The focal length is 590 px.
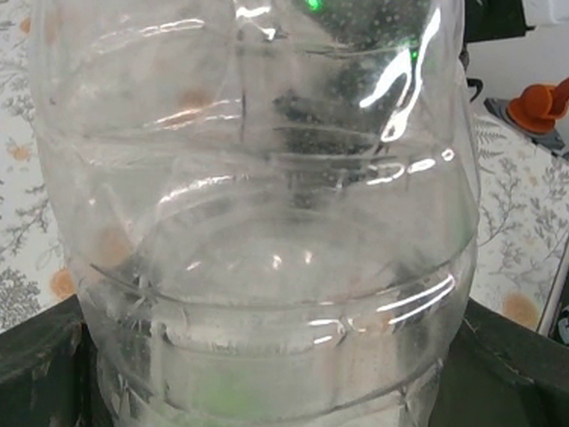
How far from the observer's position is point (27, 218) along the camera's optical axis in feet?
1.693

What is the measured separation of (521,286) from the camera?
2.039ft

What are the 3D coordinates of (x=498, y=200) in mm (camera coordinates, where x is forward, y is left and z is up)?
(686, -246, 15)

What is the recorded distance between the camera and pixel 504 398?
0.262 ft

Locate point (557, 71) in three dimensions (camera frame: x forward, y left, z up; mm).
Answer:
(763, -352, 183)

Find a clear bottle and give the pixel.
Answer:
[259,132]

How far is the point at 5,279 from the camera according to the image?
0.480 m

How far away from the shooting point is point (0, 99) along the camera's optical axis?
58.2cm

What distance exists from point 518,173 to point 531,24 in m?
0.372

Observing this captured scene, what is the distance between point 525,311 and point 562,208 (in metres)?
0.167

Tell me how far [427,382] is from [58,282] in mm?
439

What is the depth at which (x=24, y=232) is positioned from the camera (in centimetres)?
50.8

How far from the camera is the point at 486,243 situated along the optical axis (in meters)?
0.644

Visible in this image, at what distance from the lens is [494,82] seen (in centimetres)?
81.9
